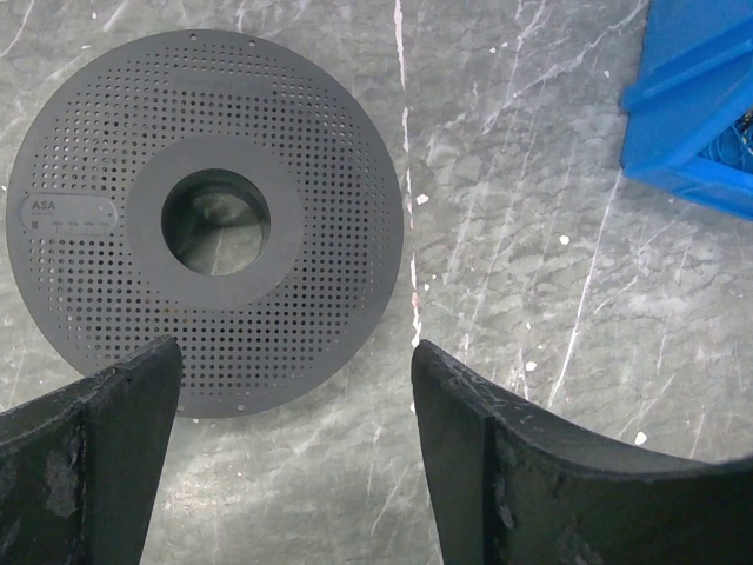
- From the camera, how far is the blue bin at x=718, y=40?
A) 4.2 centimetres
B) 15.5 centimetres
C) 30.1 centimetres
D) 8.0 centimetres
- C
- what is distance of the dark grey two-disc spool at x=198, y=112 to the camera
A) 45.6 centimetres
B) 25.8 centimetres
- B
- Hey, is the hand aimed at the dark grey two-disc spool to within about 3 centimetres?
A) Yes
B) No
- B
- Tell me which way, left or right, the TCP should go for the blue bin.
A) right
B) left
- A
